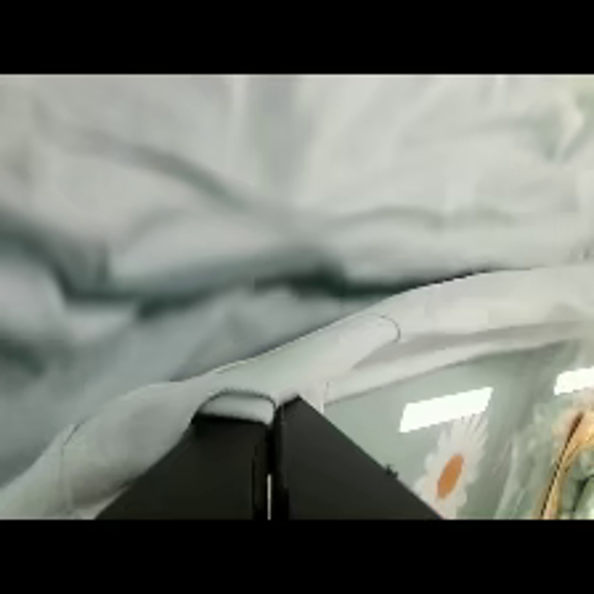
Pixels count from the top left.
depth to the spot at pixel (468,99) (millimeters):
382
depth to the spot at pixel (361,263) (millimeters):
355
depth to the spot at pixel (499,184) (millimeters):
443
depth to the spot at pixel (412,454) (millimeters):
479
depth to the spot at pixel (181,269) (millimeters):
265
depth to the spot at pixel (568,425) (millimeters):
724
